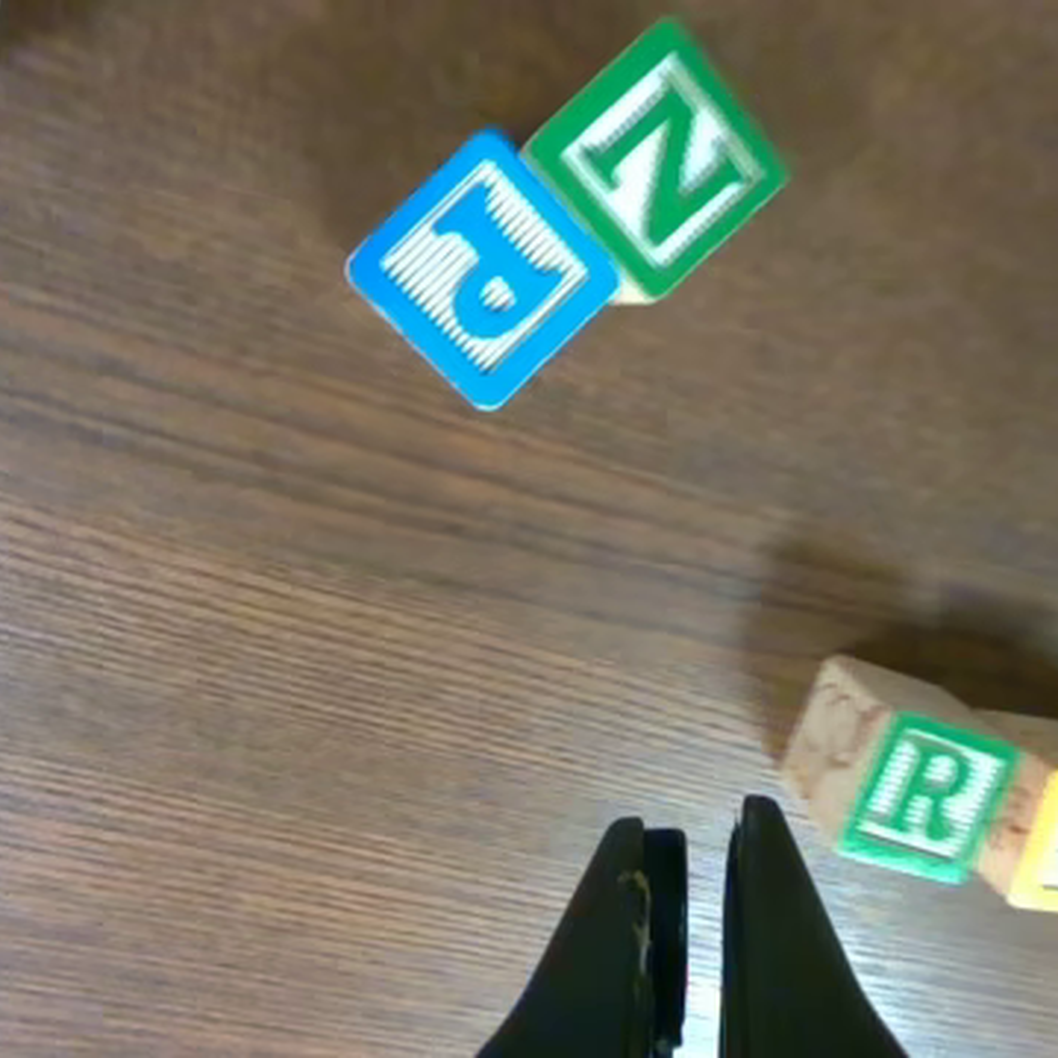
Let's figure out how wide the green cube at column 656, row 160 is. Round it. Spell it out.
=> three centimetres
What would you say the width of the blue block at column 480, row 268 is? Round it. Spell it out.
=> three centimetres
